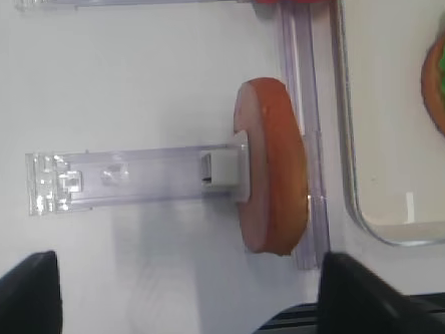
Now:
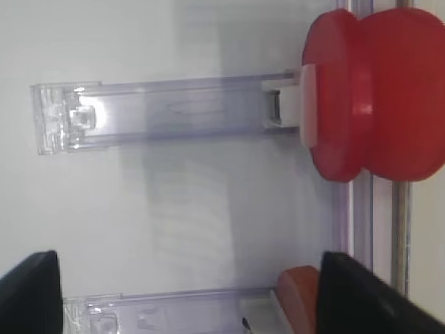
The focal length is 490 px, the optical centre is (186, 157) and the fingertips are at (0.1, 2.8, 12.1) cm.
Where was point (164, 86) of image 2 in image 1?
out of view
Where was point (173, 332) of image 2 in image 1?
[138, 189]
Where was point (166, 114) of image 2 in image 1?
out of view
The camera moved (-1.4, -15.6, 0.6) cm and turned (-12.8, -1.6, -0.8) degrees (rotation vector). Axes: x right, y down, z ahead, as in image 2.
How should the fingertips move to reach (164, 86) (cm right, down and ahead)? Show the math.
Same point in image 1: out of view, so can't triangulate
Estimated depth ≈ 27.5 cm
Right of the camera = (x - centre x) · depth / focal length = (164 - 186) · 27.5 / 490 = -1.2 cm
Down from the camera = (y - centre y) · depth / focal length = (86 - 157) · 27.5 / 490 = -4.0 cm
From the fingertips = (right, down, depth) - fingertips = (-1.2, -4.0, 27.5) - (0.1, 2.8, 12.1) = (-1.3, -6.8, 15.4) cm
Is that point where the fingertips would close? no
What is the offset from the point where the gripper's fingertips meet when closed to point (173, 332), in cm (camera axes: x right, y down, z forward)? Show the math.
Same point in image 1: (138, 189)
Lens distortion: small
Without the rotation = (138, 189) rotated by (12.8, 1.6, 0.8) degrees = (152, 78)
Disparity in y = 78 - 332 = -254 px
Pixels from centre = 78 - 157 = -79 px
Depth = (focal length · move down - pixels from centre · move ahead) / disparity = (490 · (-15.6) - (-79) · 0.6) / (-254) = (-7644 - (-47.4)) / (-254) = -7596.6 / (-254) = 29.9 cm
Right of the camera = (x - centre x) · depth / focal length = (173 - 186) · 29.9 / 490 = -0.8 cm
Down from the camera = (y - centre y) · depth / focal length = (332 - 157) · 29.9 / 490 = 10.7 cm
From the fingertips = (right, down, depth) - fingertips = (-0.8, 10.7, 29.9) - (0.1, 2.8, 12.1) = (-0.9, 7.9, 17.8) cm
Is that point where the fingertips would close? no
